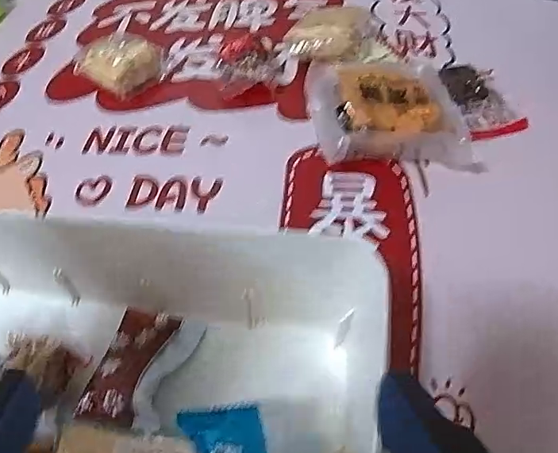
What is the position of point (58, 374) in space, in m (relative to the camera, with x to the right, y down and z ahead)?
(-0.123, 0.084, 0.244)

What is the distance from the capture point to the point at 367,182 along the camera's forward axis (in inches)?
13.60

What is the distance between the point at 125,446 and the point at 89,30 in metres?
0.473

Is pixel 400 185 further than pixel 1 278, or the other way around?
pixel 400 185

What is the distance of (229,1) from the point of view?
52.1 cm

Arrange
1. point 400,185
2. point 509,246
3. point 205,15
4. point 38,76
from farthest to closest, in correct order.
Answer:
point 205,15
point 38,76
point 400,185
point 509,246

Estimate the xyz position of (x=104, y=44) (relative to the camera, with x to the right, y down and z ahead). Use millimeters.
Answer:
(-166, -181, 430)

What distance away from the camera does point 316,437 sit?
24.0 centimetres

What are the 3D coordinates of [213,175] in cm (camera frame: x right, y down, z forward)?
(-4.8, -3.8, 35.5)

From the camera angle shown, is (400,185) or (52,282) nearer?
(52,282)

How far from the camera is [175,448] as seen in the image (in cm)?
21.3

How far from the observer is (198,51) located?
0.456 m

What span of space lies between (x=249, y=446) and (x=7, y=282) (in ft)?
0.668

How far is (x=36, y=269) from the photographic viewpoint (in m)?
0.268

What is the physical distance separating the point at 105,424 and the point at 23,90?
0.377m

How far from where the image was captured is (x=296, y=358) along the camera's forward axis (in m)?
0.267

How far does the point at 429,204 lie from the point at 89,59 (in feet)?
1.105

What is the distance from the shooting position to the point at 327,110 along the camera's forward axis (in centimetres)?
33.9

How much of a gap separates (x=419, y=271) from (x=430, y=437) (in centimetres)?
22.0

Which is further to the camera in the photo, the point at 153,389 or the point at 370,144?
the point at 370,144

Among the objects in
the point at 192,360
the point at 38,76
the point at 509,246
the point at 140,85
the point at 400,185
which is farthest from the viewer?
the point at 38,76

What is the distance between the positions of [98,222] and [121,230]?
0.041 ft

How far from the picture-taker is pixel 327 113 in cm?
33.6
